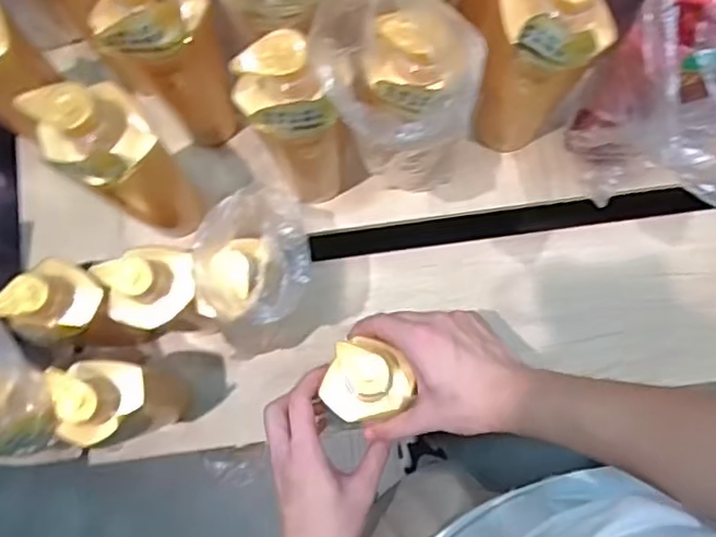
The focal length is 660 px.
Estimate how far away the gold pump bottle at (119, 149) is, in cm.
54.4
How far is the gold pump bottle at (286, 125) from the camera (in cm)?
55.1
